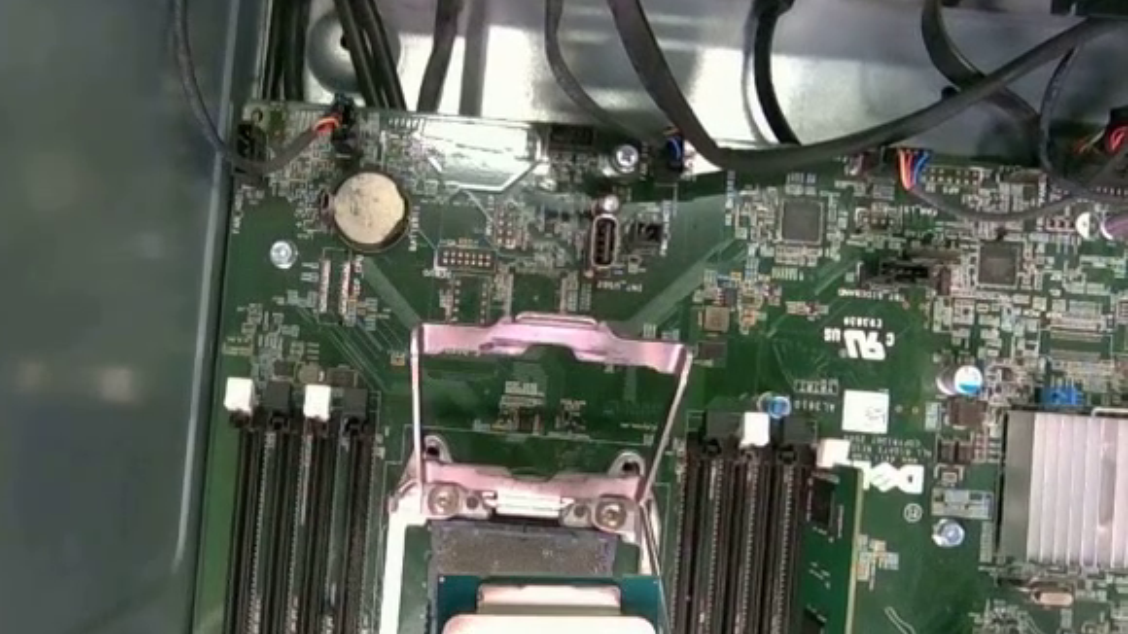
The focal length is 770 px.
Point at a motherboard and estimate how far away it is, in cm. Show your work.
Location: (905, 376)
Edges: (211, 437), (1113, 456)
Span in the image = √((1113 − 211)² + (456 − 437)²) = 902 px
True span ≈ 25.1 cm
Depth = focal length × true span / span in the image = 770 × 25.1 / 902 = 21.4 cm
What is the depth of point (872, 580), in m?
0.219
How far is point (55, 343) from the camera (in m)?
0.138
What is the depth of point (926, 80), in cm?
23.6
